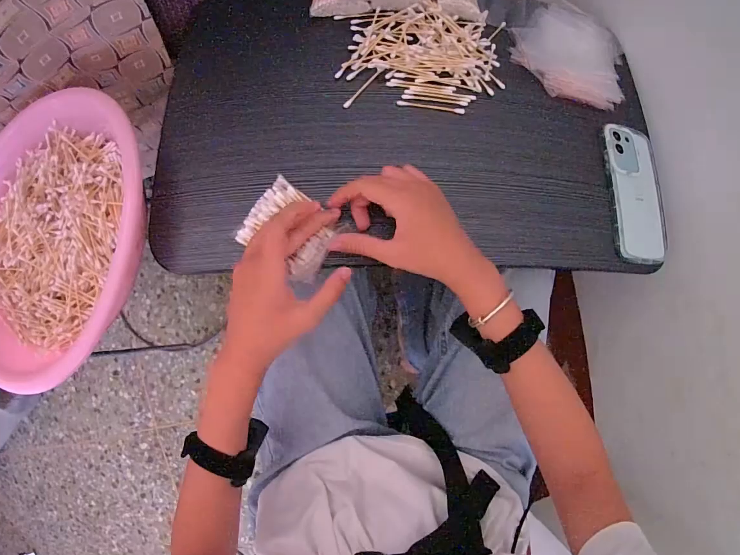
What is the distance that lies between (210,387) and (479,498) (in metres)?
0.29

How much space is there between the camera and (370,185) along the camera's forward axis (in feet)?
1.06

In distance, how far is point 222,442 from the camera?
11.62 inches

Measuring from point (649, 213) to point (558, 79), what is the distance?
0.618 feet

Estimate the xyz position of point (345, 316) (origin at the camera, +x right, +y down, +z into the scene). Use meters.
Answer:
(-0.026, 0.041, 0.417)

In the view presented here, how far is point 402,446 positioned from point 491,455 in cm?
10.5

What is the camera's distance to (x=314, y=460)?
1.268 ft

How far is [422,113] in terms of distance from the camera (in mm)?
378

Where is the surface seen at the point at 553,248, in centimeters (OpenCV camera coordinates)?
(18.1, -3.3, 36.2)

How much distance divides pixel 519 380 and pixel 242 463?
0.839 feet

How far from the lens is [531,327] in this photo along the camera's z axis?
0.32m

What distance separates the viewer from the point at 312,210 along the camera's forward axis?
1.078 feet

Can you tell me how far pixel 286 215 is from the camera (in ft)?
1.00

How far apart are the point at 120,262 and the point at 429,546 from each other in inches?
15.43

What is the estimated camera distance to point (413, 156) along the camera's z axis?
0.37m

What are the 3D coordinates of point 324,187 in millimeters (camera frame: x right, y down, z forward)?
(-42, -84, 357)

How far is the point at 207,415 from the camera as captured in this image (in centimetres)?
29.5
